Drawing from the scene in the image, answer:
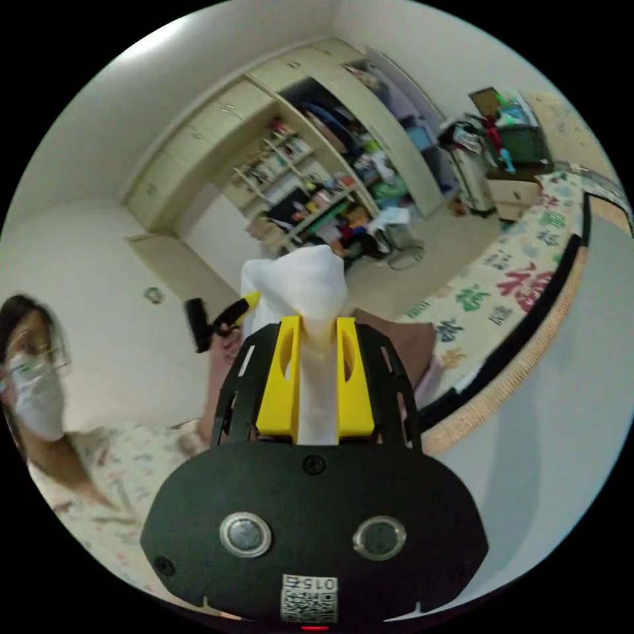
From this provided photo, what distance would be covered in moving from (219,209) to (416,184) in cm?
260.2

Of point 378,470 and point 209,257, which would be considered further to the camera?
point 209,257

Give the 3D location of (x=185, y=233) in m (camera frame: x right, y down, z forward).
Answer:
(-2.077, -1.382, 2.278)

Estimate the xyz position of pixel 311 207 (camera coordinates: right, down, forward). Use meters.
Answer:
(-0.086, -1.337, 1.943)

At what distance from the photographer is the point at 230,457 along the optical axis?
4.4 centimetres

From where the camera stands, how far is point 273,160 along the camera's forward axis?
5.941 ft

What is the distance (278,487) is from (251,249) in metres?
2.880

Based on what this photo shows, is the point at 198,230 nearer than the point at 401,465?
No

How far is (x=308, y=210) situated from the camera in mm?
1963

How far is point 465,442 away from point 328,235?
7.770 feet

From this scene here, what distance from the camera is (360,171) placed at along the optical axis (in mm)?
1633

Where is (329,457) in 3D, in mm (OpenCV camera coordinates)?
(3, 40, 46)

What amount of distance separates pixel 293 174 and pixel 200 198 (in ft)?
4.535

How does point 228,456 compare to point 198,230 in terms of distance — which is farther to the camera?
point 198,230

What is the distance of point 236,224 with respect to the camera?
2.293 metres

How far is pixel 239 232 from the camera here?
7.738 feet

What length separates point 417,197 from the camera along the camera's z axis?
5.733ft

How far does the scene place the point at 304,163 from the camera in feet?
6.289

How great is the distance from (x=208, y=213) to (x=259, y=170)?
0.966m

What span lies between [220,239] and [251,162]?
3.870ft

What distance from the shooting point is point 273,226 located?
74.69 inches
